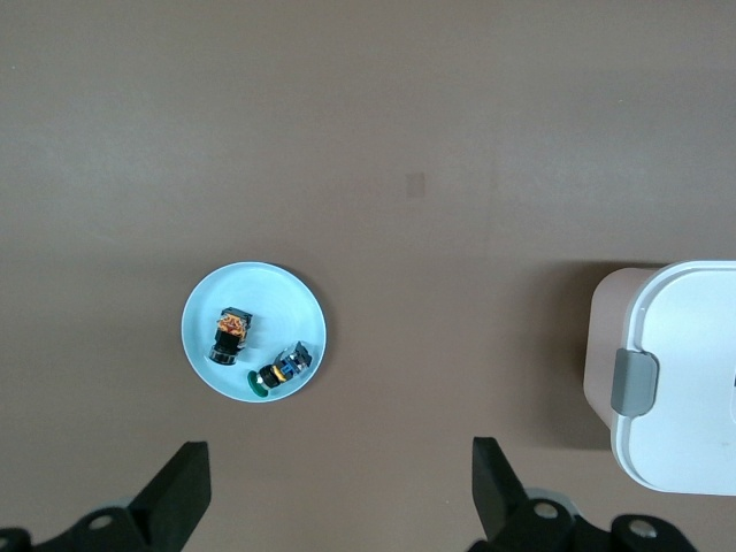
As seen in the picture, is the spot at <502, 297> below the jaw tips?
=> No
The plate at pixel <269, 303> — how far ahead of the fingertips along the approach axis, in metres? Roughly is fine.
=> 0.41 metres
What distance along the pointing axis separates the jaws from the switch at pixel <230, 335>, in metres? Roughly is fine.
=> 0.39 metres
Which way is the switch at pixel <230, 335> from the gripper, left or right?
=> Left
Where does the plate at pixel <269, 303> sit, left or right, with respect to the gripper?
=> Left
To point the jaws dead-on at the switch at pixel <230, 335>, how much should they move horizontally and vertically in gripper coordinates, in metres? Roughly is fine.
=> 0.17 metres to the left, 0.04 metres down
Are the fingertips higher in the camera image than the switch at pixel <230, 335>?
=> No
